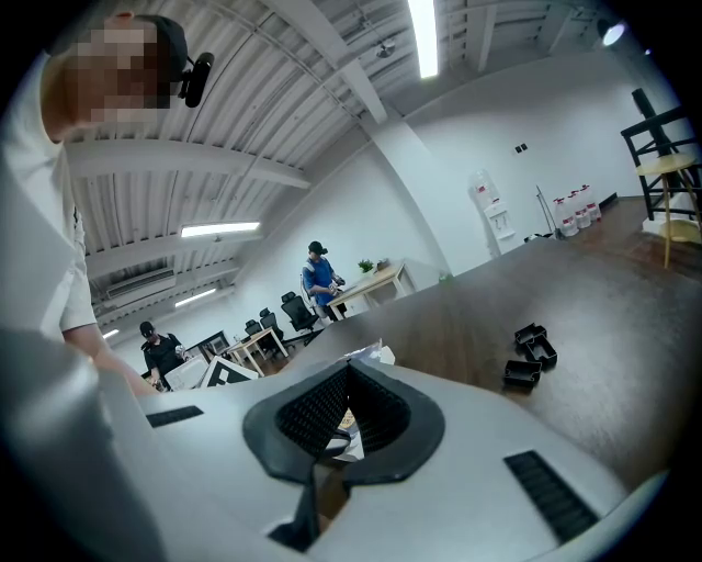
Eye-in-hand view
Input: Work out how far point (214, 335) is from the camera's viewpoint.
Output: approximately 431.5 centimetres
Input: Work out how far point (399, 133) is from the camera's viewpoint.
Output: approximately 184.2 centimetres
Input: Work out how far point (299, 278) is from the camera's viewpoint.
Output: approximately 359.7 centimetres
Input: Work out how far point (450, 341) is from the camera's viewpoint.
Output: approximately 33.0 centimetres
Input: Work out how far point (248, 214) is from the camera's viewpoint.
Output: approximately 306.0 centimetres
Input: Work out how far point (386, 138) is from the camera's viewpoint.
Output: approximately 194.0 centimetres
